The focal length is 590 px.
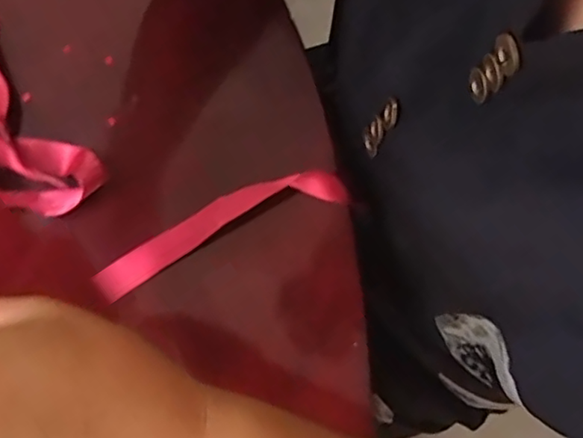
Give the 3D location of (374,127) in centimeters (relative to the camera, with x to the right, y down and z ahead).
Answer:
(3.9, -4.3, 27.2)

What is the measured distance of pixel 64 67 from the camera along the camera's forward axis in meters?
0.398

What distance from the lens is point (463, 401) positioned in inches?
20.74

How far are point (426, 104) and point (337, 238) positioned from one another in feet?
0.451

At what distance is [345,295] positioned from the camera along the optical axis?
0.361 m

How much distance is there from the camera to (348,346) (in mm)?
350

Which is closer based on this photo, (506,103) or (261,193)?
(506,103)

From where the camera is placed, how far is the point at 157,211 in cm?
43.0

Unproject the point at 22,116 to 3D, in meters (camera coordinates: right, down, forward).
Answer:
(-0.175, -0.067, 0.391)

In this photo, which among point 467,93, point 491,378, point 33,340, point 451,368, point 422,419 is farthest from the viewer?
point 422,419

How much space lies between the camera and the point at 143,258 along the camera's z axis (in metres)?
0.362

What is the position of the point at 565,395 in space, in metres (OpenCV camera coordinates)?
(0.109, 0.070, 0.228)

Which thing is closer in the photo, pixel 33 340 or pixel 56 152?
pixel 33 340

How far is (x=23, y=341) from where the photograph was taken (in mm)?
188

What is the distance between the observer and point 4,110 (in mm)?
380

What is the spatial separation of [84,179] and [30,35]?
10.2 cm

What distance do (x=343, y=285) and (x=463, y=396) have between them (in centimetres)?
23.3

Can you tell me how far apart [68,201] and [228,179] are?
117 mm

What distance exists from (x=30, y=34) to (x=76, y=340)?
256 millimetres

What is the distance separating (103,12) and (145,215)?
140mm

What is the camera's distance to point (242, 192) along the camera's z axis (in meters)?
0.359

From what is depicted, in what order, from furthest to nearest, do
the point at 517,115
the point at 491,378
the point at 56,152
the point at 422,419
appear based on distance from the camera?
the point at 422,419
the point at 56,152
the point at 491,378
the point at 517,115
